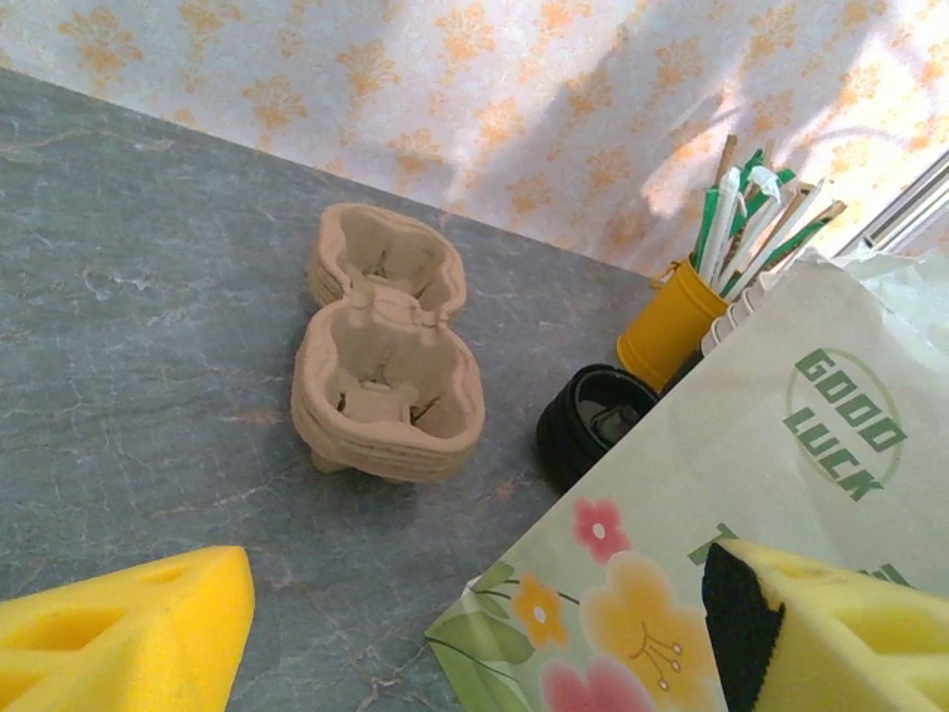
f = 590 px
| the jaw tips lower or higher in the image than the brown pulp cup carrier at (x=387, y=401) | lower |
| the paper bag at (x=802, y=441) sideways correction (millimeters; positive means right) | +83 |
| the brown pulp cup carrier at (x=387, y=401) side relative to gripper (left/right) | left |
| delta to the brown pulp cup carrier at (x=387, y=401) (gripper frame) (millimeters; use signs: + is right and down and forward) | (-54, +110, +244) |
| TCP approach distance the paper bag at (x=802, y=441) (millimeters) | 55 |
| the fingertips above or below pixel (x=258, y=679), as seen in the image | above |
